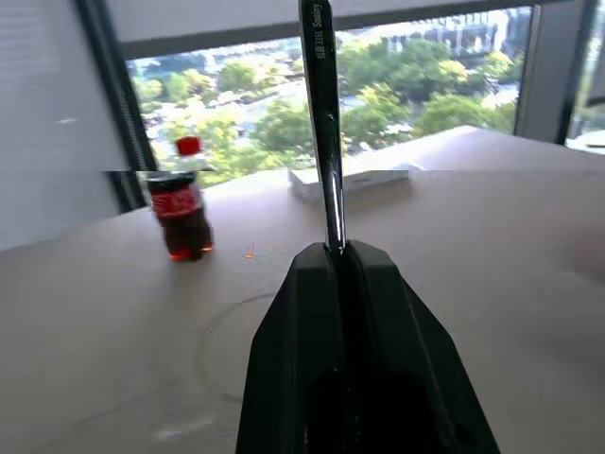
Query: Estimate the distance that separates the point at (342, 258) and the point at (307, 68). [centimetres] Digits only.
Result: 4.7
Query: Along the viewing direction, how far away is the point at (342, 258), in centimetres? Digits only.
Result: 9.0
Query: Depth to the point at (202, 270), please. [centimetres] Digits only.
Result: 36.9
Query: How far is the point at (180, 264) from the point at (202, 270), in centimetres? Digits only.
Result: 3.1
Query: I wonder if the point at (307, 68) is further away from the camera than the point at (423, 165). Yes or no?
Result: no
